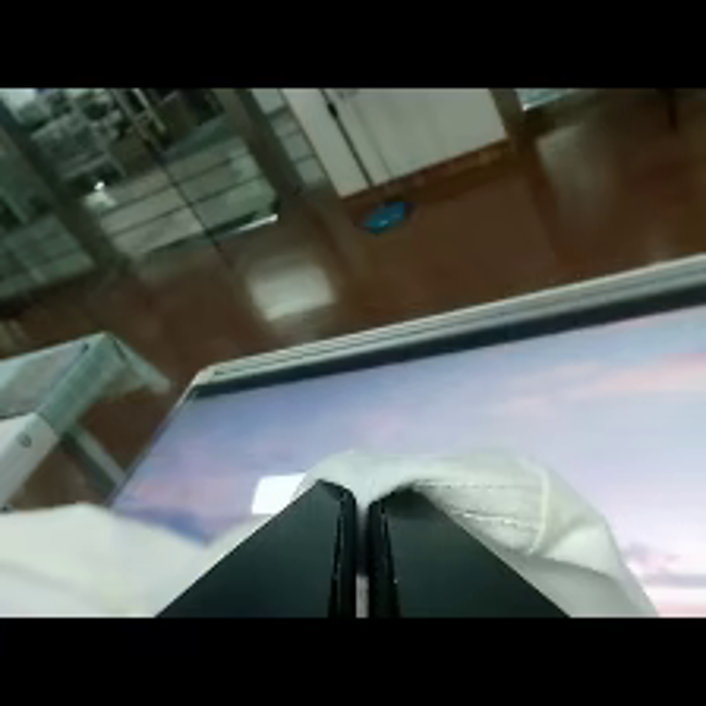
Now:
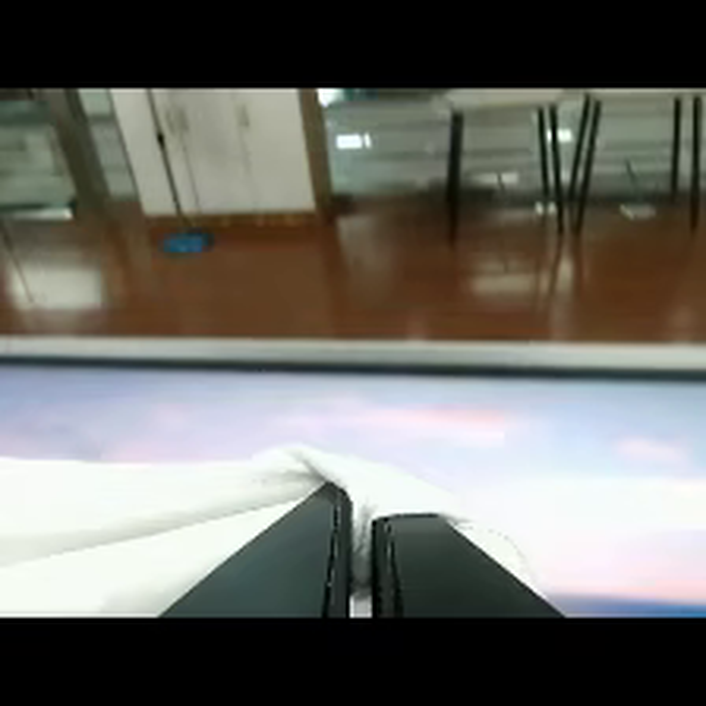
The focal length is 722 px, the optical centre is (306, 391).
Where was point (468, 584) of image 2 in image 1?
on the gripper
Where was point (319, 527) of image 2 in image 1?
on the gripper
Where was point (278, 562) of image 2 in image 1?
on the gripper
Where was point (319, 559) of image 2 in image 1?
on the gripper
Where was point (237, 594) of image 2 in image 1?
on the gripper
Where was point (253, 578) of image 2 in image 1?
on the gripper
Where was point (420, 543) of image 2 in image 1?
on the gripper
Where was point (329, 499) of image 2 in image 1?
on the gripper
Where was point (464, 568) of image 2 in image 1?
on the gripper
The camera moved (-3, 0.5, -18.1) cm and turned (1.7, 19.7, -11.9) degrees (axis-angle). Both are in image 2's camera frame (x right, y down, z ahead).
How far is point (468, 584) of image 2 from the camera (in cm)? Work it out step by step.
Match in image 1: it moves with the camera, so can't triangulate
Estimated depth ≈ 11.3 cm
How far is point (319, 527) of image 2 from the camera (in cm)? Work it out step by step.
Match in image 1: it moves with the camera, so can't triangulate
Estimated depth ≈ 13.7 cm
